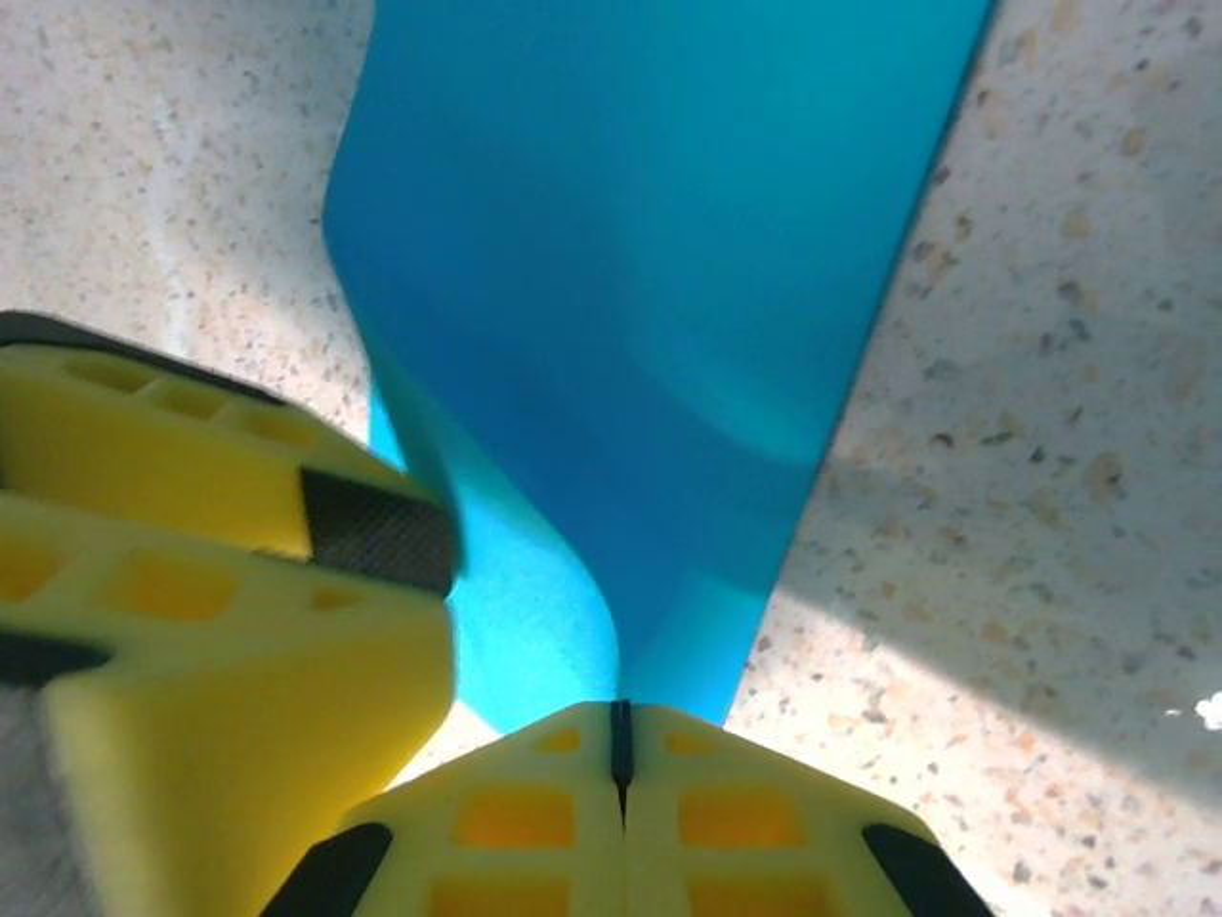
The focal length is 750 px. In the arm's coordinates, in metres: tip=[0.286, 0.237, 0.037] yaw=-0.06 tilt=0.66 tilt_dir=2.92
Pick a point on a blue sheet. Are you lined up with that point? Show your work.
Blue sheet: at (617, 220)
Spot straight below the gripper: (738, 638)
Offset right in the picture ≈ -0.022 m
Offset up in the picture ≈ 0.061 m
Picture right, in the arm's axes = (cos(yaw), sin(yaw)) = (cos(-0.06), sin(-0.06)) = (0.998, -0.060)
Picture up, in the arm's axes = (-sin(yaw), cos(yaw)) = (0.060, 0.998)
Move = offset right × picture right + offset up × picture up = -0.022 × (0.998, -0.060) + 0.061 × (0.060, 0.998) = (-0.018, 0.062) m
Target = tip + move = (0.286, 0.237) + (-0.018, 0.062) = (0.268, 0.299) m
Length of the move = √((-0.018)² + 0.062²) = 0.065 m
Lined up (within 0.02 m)? 0.065 ≥ 0.02, so no
